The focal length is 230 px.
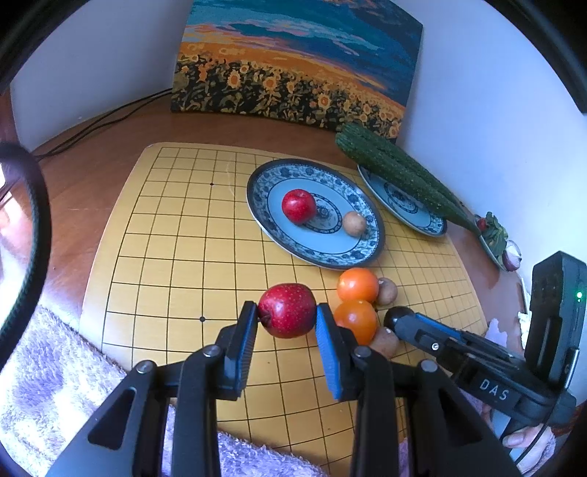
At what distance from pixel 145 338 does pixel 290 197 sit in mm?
154

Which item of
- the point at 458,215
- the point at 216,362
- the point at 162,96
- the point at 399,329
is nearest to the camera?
the point at 216,362

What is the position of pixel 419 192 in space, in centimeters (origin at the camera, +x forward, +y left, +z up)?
(27.1, -19.4, 8.2)

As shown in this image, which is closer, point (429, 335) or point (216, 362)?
point (216, 362)

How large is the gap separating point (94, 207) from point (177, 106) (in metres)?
0.24

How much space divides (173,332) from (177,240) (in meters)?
0.07

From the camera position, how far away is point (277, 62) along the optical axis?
28.5 cm

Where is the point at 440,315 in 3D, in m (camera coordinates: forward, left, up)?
(0.199, -0.175, -0.074)

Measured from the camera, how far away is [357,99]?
36.5cm

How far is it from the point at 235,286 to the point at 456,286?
286mm

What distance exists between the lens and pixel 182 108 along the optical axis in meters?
0.29

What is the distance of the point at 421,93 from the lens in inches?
15.17

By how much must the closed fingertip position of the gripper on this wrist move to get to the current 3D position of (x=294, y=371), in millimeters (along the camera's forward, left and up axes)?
(1, -7, -45)

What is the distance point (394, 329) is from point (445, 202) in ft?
0.79

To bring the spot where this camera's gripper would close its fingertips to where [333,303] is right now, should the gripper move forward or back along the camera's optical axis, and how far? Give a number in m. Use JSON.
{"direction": "forward", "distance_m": 0.041}

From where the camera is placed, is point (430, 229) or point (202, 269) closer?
point (202, 269)

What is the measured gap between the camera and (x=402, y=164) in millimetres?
298

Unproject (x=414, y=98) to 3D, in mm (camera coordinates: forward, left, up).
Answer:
(406, -338, 393)

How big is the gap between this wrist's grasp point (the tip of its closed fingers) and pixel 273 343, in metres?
0.03

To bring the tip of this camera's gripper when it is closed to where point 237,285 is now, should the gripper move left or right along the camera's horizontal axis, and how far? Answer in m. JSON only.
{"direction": "left", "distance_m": 0.033}

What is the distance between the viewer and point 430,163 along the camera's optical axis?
18.95 inches

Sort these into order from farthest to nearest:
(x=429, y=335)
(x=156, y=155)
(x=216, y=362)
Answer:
(x=156, y=155) > (x=429, y=335) > (x=216, y=362)

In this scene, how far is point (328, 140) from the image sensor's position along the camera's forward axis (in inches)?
14.37

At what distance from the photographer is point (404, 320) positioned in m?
0.14

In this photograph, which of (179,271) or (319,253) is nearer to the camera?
(179,271)

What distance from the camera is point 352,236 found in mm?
216

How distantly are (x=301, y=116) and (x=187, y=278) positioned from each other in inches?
14.11
